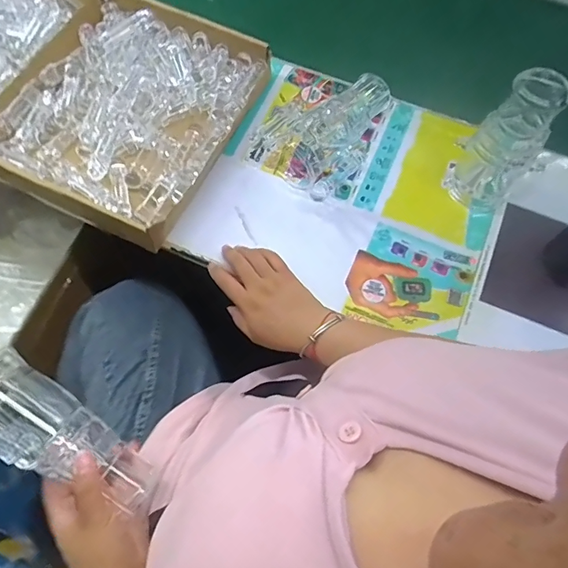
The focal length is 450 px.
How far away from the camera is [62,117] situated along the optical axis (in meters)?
0.599

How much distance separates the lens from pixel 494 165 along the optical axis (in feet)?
1.663

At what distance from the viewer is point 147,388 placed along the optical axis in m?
0.530

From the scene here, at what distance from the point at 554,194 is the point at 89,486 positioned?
2.119 ft

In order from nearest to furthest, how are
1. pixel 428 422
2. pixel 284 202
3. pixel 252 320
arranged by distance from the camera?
pixel 428 422 → pixel 252 320 → pixel 284 202

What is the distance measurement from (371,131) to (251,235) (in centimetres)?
22.5

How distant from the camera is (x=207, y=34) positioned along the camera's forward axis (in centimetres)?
62.8

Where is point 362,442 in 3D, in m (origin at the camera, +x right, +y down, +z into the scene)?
(0.048, 0.097, 0.280)

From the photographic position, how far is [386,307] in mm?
539

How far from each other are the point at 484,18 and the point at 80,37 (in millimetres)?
679

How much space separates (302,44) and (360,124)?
0.583 metres

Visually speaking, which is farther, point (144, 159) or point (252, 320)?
point (144, 159)

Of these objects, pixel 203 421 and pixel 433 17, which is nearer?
pixel 203 421

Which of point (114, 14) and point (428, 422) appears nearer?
point (428, 422)

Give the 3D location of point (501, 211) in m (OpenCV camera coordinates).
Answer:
(0.276, -0.091, 0.576)

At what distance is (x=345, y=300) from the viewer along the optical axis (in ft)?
1.770

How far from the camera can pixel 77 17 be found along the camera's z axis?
639 mm

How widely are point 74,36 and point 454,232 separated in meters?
0.585

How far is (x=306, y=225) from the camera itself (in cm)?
57.3

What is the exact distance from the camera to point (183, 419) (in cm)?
50.5

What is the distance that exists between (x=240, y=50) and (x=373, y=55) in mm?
515

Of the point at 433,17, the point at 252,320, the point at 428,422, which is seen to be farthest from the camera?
the point at 433,17

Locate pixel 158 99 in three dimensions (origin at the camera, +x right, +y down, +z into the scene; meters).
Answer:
(-0.170, -0.250, 0.609)
